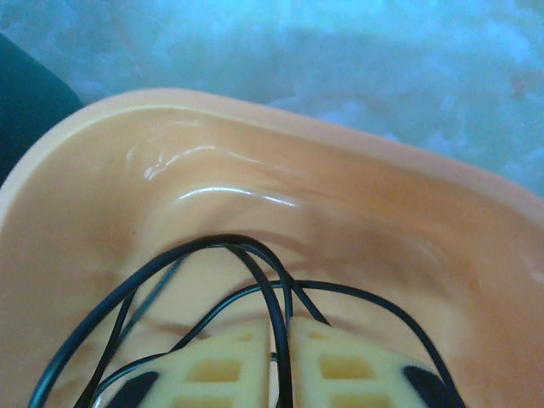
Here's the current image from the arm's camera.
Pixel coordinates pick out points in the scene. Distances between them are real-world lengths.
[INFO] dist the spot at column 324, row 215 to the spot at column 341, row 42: 80 millimeters
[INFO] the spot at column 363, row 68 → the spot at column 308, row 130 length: 86 millimeters
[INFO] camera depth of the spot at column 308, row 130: 79 millimeters
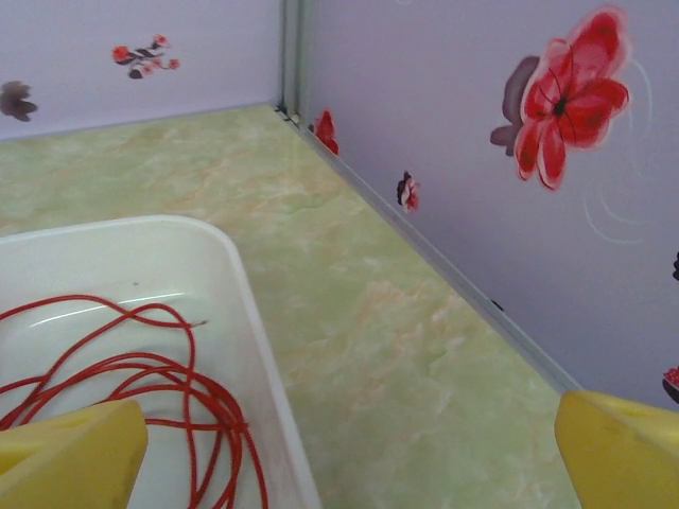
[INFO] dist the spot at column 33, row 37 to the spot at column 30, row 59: 22 millimeters
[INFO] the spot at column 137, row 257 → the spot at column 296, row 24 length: 389 millimeters
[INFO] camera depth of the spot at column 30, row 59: 413 millimeters
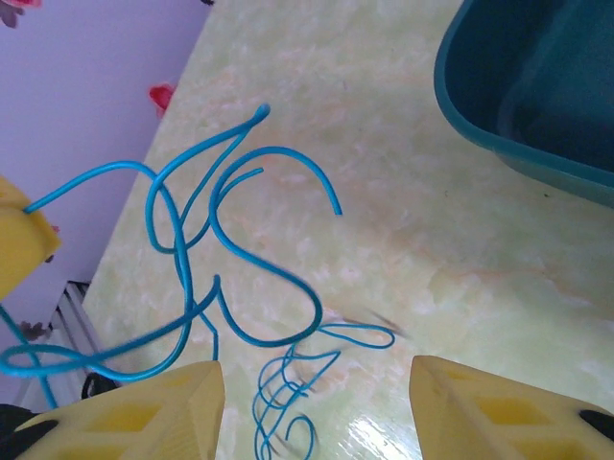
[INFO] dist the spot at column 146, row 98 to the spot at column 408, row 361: 540 millimeters
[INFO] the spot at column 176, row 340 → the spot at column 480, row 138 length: 321 millimeters
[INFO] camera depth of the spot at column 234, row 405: 289 millimeters
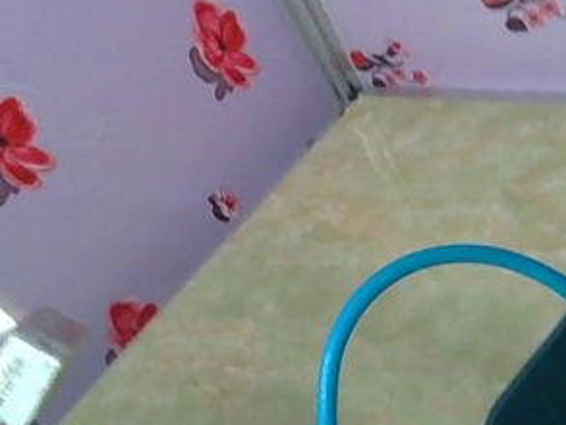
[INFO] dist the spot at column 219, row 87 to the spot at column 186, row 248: 191 millimeters
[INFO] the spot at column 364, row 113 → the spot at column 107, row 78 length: 297 millimeters
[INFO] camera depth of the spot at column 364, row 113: 887 millimeters
